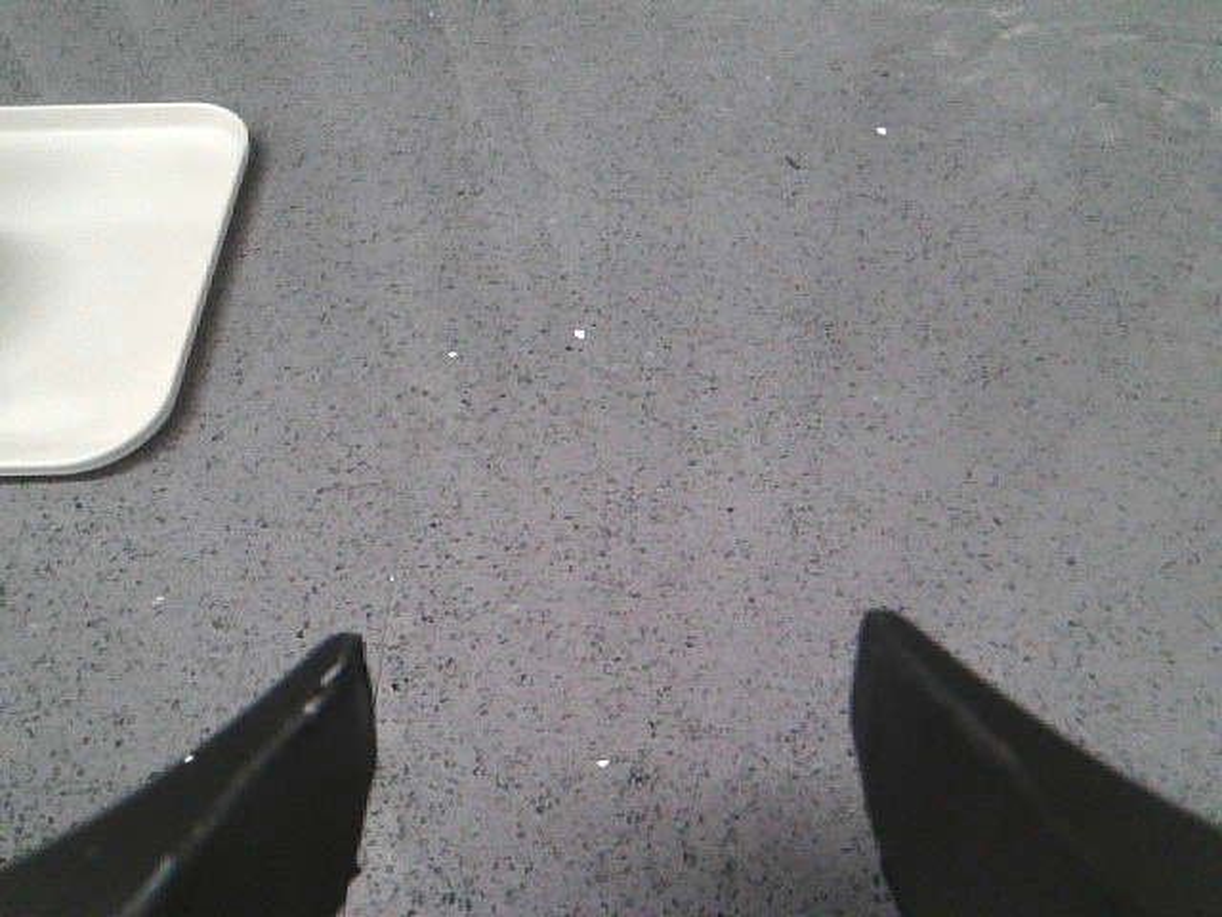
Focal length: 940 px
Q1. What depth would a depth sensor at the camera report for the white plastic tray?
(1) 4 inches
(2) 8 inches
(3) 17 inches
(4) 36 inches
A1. (3) 17 inches

